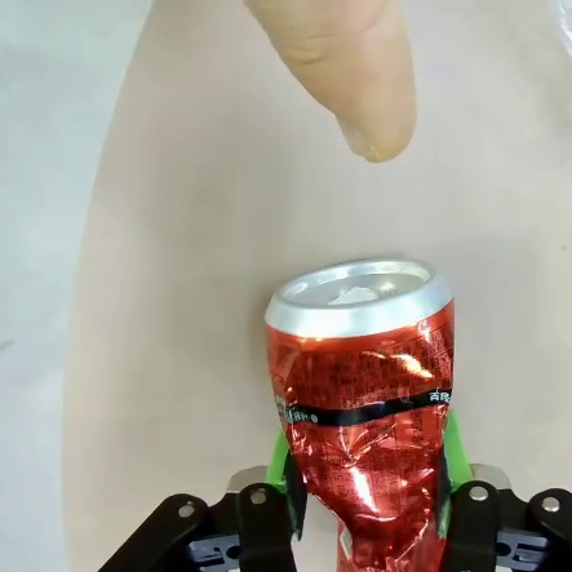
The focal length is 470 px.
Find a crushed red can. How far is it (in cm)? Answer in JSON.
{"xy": [359, 332], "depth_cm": 11.2}
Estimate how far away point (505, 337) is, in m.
0.166
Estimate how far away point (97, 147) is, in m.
0.128
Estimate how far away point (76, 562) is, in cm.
18.2
